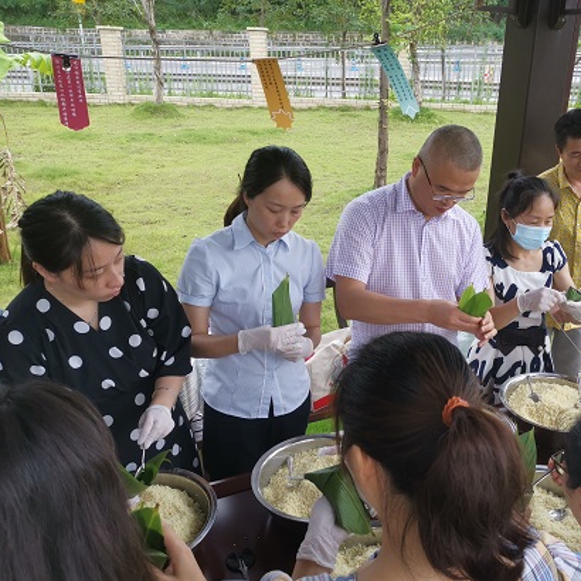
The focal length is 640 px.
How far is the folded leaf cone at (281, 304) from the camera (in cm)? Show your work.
Opposite edges: (283, 278), (290, 324)
Actual size ~ 11.9 cm
Size in the image = sqrt((290 - 283)**2 + (324 - 278)**2) = 47 px
Distance = focal length * actual size / size in the image = 640 * 11.9 / 47 = 162.0 cm
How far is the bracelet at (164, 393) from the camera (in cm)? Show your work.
Opposite edges: (154, 392), (175, 401)
Actual size ~ 5.0 cm
Size in the image = sqrt((175 - 154)**2 + (401 - 392)**2) = 23 px
Distance = focal length * actual size / size in the image = 640 * 5.0 / 23 = 139.1 cm
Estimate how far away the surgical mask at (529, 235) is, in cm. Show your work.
Opposite edges: (511, 235), (549, 235)
Actual size ~ 12.7 cm
Size in the image = 549 - 511 = 38 px
Distance = focal length * actual size / size in the image = 640 * 12.7 / 38 = 213.9 cm
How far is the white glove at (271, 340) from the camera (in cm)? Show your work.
Opposite edges: (237, 341), (304, 334)
Actual size ~ 17.2 cm
Size in the image = sqrt((304 - 237)**2 + (341 - 334)**2) = 67 px
Distance = focal length * actual size / size in the image = 640 * 17.2 / 67 = 164.3 cm
